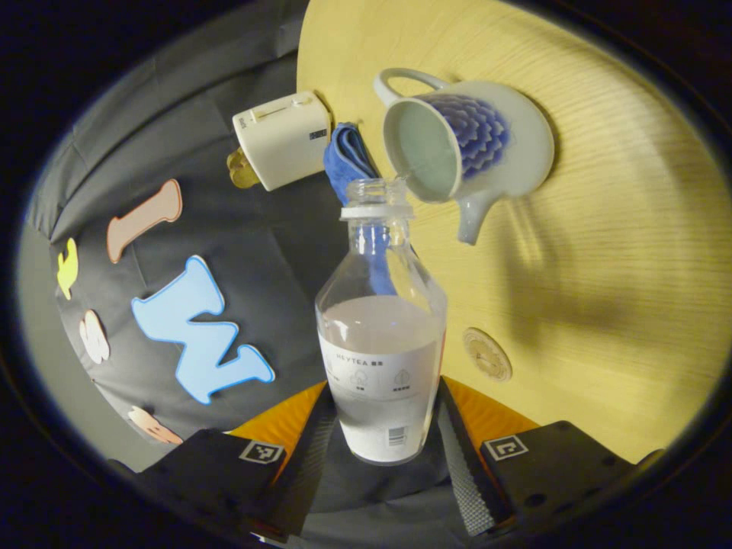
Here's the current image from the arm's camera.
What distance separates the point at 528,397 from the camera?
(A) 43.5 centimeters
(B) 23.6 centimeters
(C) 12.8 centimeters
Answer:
B
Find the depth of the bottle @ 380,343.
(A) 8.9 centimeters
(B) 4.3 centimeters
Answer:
A
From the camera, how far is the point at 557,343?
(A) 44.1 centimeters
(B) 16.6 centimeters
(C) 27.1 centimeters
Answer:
B
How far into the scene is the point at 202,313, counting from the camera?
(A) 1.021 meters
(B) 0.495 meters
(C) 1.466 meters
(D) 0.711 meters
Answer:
B
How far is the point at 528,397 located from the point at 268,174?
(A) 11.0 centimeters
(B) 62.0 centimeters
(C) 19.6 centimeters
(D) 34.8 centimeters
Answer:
B
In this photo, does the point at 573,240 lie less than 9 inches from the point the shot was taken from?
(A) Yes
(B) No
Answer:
A
